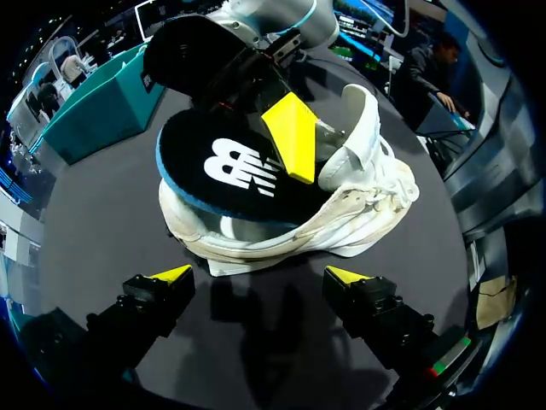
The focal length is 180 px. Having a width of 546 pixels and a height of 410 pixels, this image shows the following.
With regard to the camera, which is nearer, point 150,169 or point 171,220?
point 171,220

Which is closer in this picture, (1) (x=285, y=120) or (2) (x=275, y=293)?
(1) (x=285, y=120)

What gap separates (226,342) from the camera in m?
0.148

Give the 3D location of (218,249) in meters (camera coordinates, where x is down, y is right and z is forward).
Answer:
(0.029, -0.031, 0.110)

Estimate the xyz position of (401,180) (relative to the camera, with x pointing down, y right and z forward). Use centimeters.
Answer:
(-2.6, 14.7, 15.7)

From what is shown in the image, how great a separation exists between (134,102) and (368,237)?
0.415 metres

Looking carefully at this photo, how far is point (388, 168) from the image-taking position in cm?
13.3

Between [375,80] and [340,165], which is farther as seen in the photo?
[375,80]

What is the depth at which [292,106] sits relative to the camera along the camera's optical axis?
3.16 inches

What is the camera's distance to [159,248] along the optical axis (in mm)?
189

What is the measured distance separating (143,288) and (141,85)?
1.250ft

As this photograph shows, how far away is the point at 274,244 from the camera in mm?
114

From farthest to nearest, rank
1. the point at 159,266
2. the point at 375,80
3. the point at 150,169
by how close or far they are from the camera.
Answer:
the point at 375,80 → the point at 150,169 → the point at 159,266

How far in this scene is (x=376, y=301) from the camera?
5.7 cm

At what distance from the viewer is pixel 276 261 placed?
177 mm

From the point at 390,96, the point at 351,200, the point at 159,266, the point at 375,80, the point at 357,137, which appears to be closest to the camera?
the point at 357,137

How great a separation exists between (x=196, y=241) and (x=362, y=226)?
13.8 centimetres

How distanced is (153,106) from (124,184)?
0.204m

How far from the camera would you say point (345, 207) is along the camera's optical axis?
10.9 centimetres

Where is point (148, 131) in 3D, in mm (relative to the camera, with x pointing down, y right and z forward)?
(-141, -233, 275)

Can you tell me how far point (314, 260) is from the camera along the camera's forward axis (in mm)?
191

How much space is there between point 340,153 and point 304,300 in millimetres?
156

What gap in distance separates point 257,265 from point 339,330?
0.122 meters
